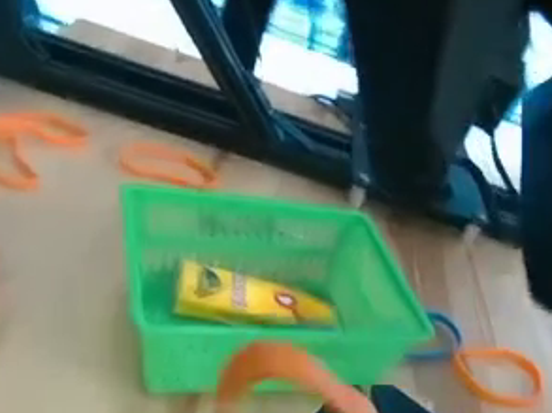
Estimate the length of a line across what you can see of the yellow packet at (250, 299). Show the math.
Physical span ≈ 9.7 cm
Endpoints: (176, 287), (334, 313)
Span in the image = √((334 - 176)² + (313 - 287)²) = 160 px
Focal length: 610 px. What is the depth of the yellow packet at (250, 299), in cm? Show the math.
Depth = focal length × physical span / span in the image = 610 × 9.7 / 160 = 37.0 cm
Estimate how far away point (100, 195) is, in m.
0.42
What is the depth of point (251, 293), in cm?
36.0
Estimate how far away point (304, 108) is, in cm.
63.4
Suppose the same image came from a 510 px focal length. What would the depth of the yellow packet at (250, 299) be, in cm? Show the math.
Depth = focal length × physical span / span in the image = 510 × 9.7 / 160 = 30.9 cm
